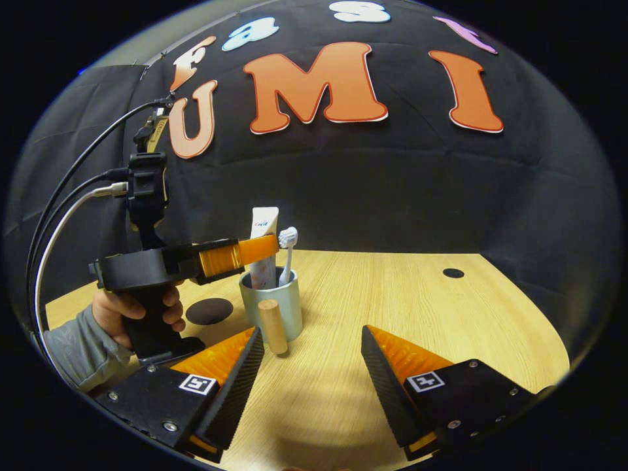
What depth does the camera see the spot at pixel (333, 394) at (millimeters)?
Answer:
I'd estimate 157 mm.
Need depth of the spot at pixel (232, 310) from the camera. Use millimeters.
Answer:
It's 332 mm away.
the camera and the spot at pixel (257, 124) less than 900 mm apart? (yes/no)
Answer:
yes
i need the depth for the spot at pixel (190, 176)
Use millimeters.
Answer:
Estimated at 638 mm.
